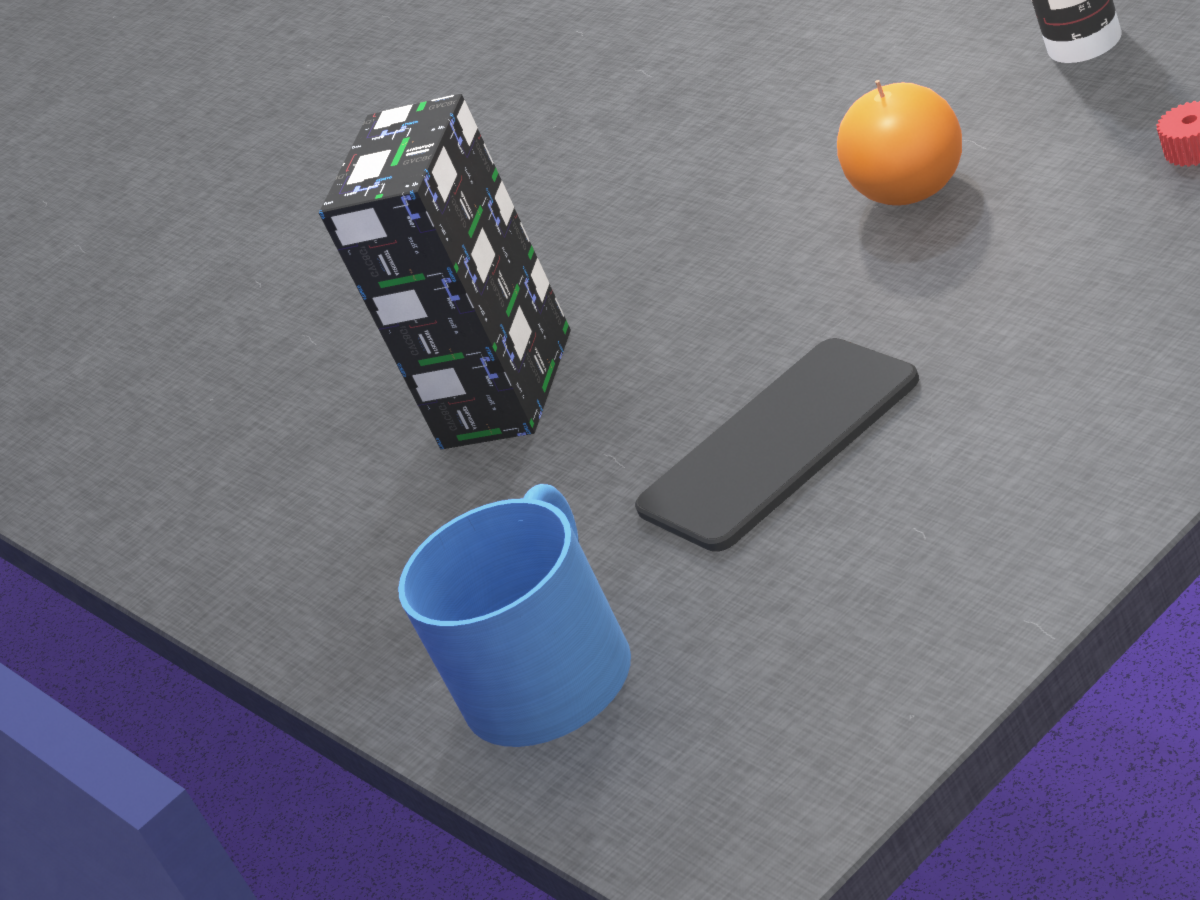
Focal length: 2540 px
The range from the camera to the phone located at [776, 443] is 1.31 m.
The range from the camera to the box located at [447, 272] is 1.35 m.
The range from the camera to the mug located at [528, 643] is 1.17 m.
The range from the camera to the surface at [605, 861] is 1.13 m.
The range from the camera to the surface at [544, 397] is 1.43 m.
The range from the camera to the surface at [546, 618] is 1.17 m.
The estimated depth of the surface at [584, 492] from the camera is 1.35 m.
